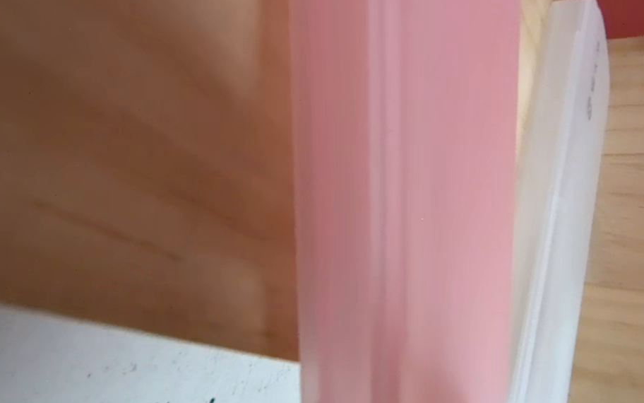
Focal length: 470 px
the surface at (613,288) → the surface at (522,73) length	0.113m
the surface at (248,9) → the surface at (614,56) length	0.252m
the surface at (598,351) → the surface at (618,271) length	0.038m
